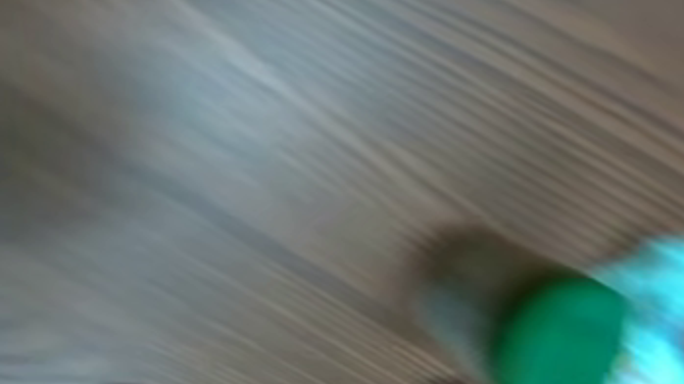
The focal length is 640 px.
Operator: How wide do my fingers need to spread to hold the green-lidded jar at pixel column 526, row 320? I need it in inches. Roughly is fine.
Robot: 2
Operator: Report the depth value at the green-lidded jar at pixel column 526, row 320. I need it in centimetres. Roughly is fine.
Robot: 26
